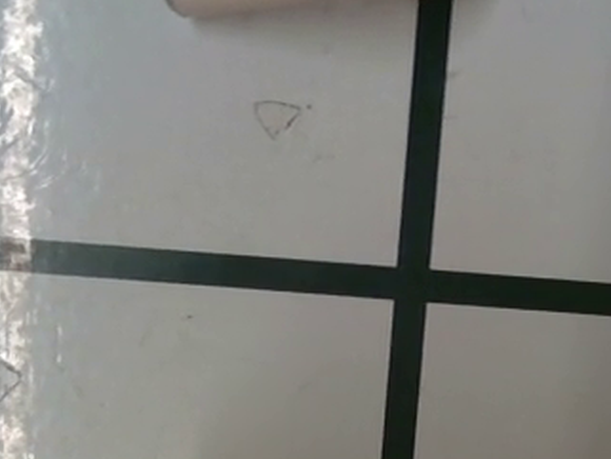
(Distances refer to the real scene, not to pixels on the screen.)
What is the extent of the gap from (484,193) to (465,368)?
0.069 feet

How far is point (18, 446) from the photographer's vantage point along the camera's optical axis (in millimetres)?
94

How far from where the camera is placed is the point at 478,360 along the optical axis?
0.088m

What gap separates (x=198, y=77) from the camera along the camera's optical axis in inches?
3.54

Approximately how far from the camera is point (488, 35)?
8.7 centimetres

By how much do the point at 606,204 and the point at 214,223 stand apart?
0.046m

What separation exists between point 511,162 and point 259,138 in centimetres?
2.9

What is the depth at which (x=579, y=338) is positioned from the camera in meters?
0.087

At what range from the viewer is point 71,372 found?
93mm

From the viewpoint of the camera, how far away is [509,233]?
87 mm

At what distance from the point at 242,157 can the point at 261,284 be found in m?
0.015

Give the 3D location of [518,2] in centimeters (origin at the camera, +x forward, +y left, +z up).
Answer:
(8.6, -2.4, 2.6)

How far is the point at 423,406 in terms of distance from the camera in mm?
89

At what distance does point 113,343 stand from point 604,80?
0.066 metres

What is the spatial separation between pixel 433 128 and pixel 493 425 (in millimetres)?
36

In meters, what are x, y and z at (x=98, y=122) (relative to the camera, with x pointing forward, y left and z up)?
(0.091, 0.024, 0.012)

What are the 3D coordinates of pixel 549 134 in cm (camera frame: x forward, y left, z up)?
(8.6, -2.8, 1.1)

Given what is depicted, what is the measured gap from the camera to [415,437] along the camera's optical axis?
89 mm
